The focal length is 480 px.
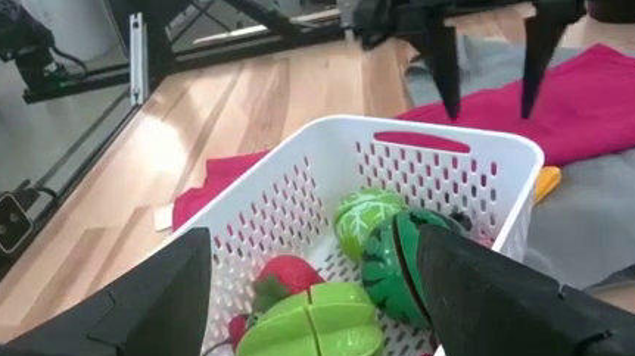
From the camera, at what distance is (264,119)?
21.59 inches

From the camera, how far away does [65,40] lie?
3.512 m

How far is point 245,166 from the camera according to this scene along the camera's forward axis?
0.439 metres

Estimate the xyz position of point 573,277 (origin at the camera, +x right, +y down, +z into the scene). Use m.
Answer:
(0.144, 0.056, 0.287)

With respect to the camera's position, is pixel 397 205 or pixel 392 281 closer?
pixel 392 281

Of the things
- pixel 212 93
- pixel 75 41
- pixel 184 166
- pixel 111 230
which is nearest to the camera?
pixel 111 230

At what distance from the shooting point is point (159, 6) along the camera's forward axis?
2.387 ft

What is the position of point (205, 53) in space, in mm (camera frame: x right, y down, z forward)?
(-183, -203, 762)

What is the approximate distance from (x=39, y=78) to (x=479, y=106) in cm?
72.8

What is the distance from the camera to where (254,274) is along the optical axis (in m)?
0.296

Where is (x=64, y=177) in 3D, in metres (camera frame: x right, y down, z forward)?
(-0.292, -0.001, 0.525)

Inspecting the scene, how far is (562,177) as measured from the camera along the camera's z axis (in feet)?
1.165

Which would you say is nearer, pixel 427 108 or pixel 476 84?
pixel 427 108

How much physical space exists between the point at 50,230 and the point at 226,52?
0.411m

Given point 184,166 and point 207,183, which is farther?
point 184,166

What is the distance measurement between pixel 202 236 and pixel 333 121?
229mm

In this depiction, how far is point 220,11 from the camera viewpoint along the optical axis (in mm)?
828

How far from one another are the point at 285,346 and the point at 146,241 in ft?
0.666

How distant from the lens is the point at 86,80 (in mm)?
797

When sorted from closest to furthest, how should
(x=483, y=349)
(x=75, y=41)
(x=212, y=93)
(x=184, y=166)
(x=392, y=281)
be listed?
(x=483, y=349) < (x=392, y=281) < (x=184, y=166) < (x=212, y=93) < (x=75, y=41)

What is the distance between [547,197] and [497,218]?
0.098 meters

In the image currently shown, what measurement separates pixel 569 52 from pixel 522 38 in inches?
3.39

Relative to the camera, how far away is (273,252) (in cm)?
30.7
